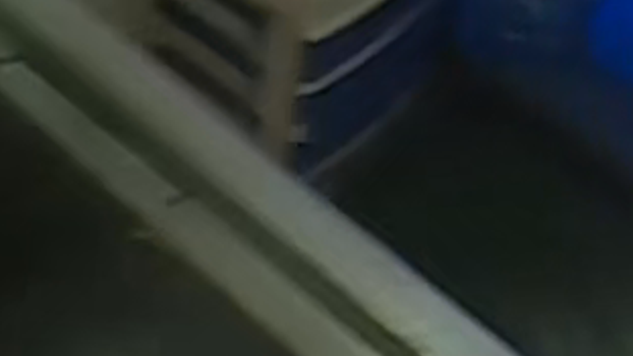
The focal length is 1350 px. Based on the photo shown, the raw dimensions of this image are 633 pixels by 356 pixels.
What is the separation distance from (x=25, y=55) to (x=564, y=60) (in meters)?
0.424

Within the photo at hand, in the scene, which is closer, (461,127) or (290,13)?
(290,13)

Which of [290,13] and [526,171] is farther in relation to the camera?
[526,171]

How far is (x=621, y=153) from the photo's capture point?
2.936ft

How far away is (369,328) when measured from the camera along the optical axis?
0.561m

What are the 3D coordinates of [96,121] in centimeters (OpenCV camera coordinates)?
(-10.2, -2.6, 62.1)

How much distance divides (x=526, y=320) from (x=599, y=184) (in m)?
0.113

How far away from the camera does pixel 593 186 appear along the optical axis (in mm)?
881

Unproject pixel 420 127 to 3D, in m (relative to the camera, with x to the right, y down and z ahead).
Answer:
(0.069, -0.034, 0.903)

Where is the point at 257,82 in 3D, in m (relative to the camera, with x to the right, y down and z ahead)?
(-0.037, -0.060, 0.840)

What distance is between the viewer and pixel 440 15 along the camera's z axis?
0.928m

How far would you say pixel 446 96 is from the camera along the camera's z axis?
0.917 meters

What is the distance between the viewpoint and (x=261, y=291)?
58.0 cm

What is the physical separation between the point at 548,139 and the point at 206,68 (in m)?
0.231

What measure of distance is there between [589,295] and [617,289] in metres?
0.018

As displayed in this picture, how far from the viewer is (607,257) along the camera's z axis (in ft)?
2.782

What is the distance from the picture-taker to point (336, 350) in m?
0.561

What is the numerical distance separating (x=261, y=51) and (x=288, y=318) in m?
0.267

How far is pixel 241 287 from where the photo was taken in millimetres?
584

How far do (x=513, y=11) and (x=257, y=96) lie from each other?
0.644 ft
